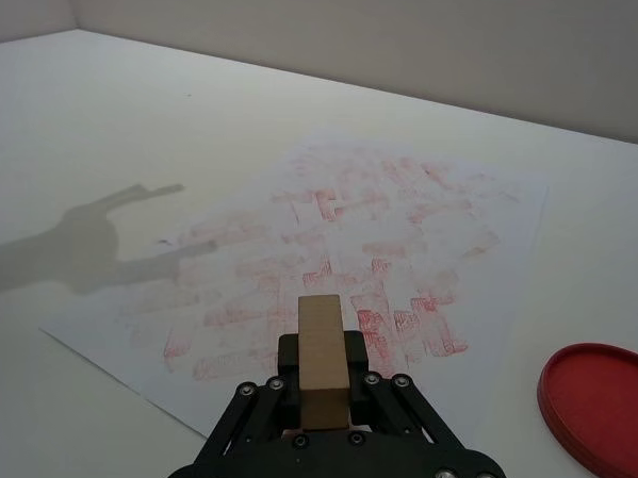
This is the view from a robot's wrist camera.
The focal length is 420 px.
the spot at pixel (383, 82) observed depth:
49.7 cm.
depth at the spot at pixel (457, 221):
29.7 cm.
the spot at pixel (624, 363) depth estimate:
19.6 cm.
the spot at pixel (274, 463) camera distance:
10.3 cm.
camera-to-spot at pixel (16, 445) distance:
16.8 cm.
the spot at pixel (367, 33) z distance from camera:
47.6 cm.
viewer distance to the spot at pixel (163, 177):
34.4 cm.
